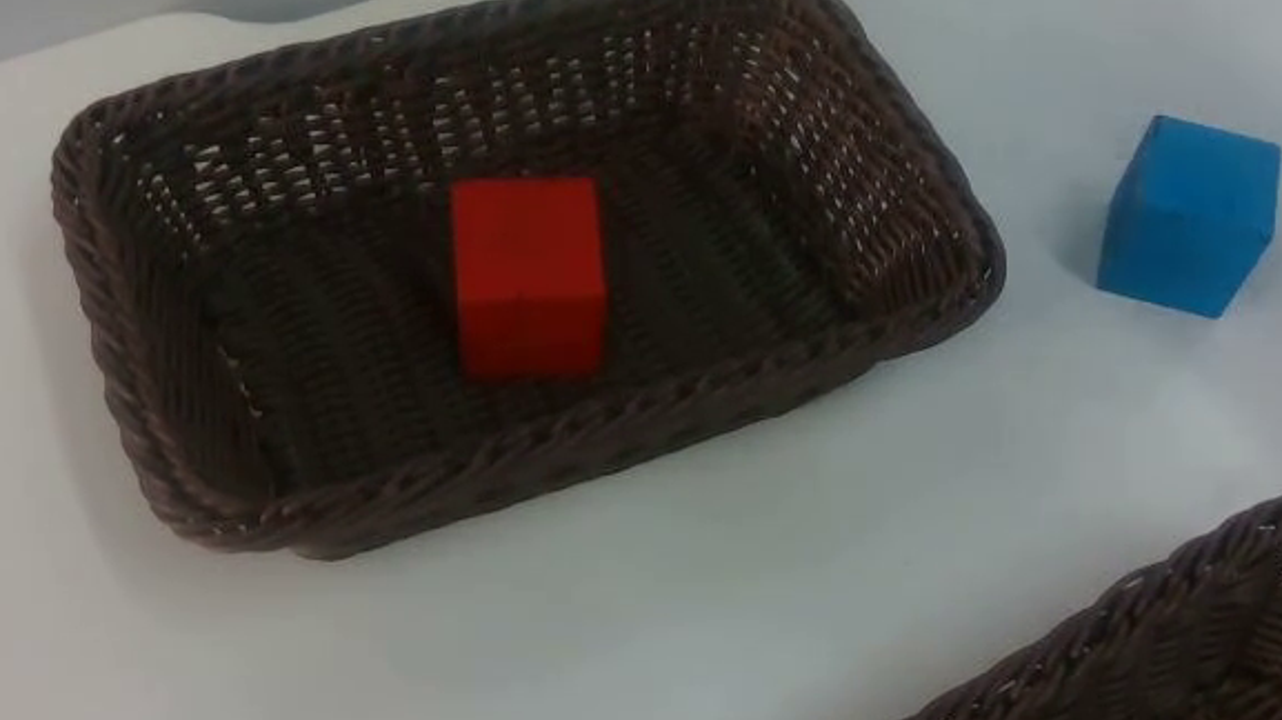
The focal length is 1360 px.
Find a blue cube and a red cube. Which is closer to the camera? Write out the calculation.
Blue cube: at (1189, 214), depth: about 50.3 cm
Red cube: at (532, 276), depth: about 44.8 cm
Depths: 44.8 < 50.3
Closer to the camera: red cube
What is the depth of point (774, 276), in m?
0.52
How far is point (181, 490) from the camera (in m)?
0.40
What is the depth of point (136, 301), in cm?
43.8
